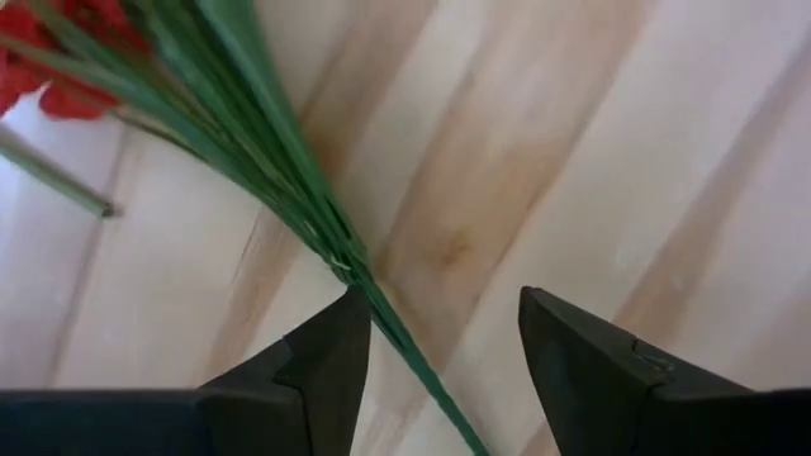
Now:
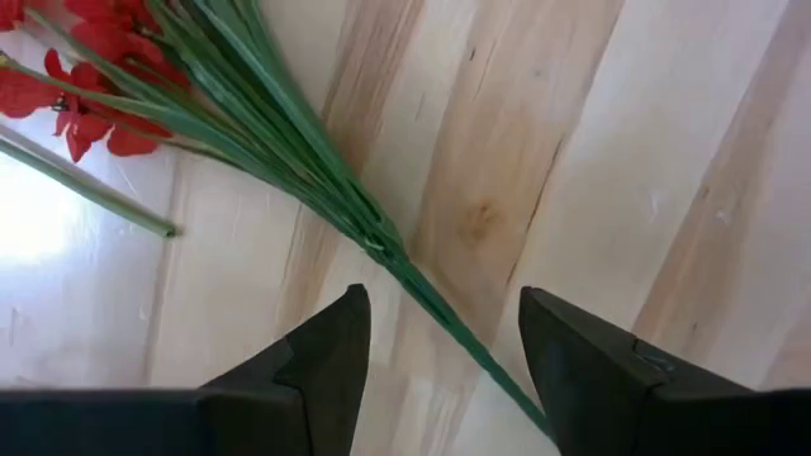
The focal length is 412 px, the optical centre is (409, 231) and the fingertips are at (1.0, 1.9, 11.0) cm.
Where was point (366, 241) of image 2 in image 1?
[333, 258]
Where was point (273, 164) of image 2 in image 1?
[239, 159]
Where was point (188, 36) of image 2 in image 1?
[160, 1]
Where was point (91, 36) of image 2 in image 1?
out of view
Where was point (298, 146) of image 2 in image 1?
[272, 146]
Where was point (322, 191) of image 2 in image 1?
[291, 198]
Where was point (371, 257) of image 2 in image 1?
[335, 274]
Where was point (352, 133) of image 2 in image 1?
[332, 138]
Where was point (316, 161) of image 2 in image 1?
[290, 167]
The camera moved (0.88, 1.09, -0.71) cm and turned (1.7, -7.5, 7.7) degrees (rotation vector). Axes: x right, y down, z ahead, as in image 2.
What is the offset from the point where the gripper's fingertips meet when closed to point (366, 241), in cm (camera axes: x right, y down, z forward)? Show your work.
Same point in image 1: (333, 258)
Lens distortion: small
Corrected for the turn = (333, 258) rotated by (-1.7, 7.5, -7.7) degrees = (393, 276)
Shift in y = 276 - 241 = 35 px
Pixels from centre = 276 - 231 = 45 px
Depth = (focal length * move down - pixels from centre * move ahead) / shift = (412 * 1.09 - 45 * (-0.71)) / 35 = (449.08 - (-31.95)) / 35 = 481.03 / 35 = 13.7 cm
Right of the camera = (x - centre x) * depth / focal length = (366 - 409) * 13.7 / 412 = -1.4 cm
Down from the camera = (y - centre y) * depth / focal length = (241 - 231) * 13.7 / 412 = 0.3 cm
Offset = (right, down, depth) - fingertips = (-1.4, 0.3, 13.7) - (1.0, 1.9, 11.0) = (-2.4, -1.6, 2.7) cm
Is that point where the fingertips would close? no
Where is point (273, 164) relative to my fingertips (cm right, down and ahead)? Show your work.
Same point in image 1: (239, 159)
Lens distortion: small
Corrected for the turn = (239, 159) rotated by (-1.7, 7.5, -7.7) degrees = (293, 193)
Shift in y = 193 - 164 = 29 px
Pixels from centre = 193 - 231 = -38 px
Depth = (focal length * move down - pixels from centre * move ahead) / shift = (412 * 1.09 - (-38) * (-0.71)) / 29 = (449.08 - 26.98) / 29 = 422.1 / 29 = 14.6 cm
Right of the camera = (x - centre x) * depth / focal length = (273 - 409) * 14.6 / 412 = -4.8 cm
Down from the camera = (y - centre y) * depth / focal length = (164 - 231) * 14.6 / 412 = -2.4 cm
Offset = (right, down, depth) - fingertips = (-4.8, -2.4, 14.6) - (1.0, 1.9, 11.0) = (-5.8, -4.3, 3.6) cm
Is that point where the fingertips would close? no
